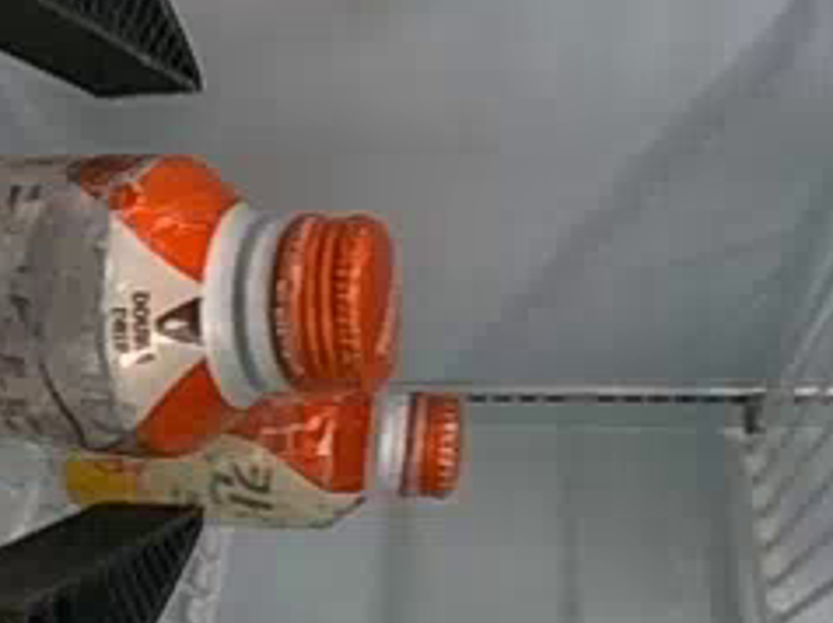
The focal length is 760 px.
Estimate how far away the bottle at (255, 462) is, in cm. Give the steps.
True size: about 12.7 cm
Opposite edges: (64, 462), (460, 462)
Apparent size = 460 - 64 = 396 px
Depth = focal length * true size / apparent size = 760 * 12.7 / 396 = 24.4 cm
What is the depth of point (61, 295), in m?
0.135
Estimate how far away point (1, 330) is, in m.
0.136
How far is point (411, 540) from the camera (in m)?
0.411
